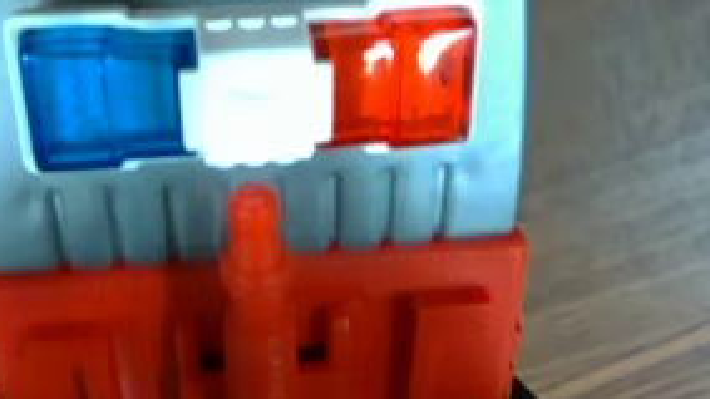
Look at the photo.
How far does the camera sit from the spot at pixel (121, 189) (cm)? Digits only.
6.2
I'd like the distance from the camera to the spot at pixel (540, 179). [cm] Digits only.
17.1
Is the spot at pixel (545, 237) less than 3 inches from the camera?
no
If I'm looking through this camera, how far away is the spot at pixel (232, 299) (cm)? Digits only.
6.4
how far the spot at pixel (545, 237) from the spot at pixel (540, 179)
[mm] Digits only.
13
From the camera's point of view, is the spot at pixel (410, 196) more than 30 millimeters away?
yes
